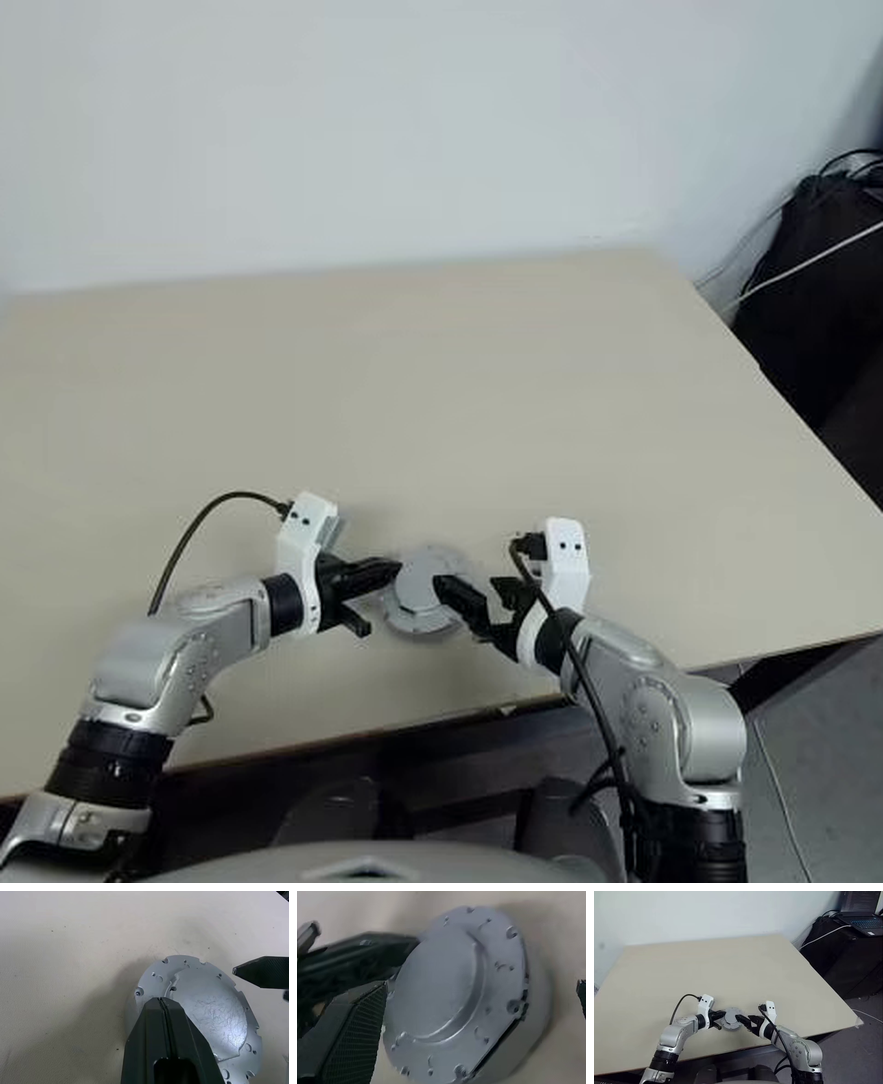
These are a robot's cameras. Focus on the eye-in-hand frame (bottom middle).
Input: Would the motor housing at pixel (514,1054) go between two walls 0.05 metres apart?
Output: No.
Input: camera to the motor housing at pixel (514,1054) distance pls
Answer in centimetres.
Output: Somewhere near 12.2 centimetres.
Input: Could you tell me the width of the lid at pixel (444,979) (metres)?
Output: That'd be about 0.075 metres.
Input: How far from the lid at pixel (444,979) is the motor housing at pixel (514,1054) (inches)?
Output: I'd say 1.8 inches.
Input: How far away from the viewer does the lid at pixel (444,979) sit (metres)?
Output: Maybe 0.132 metres.
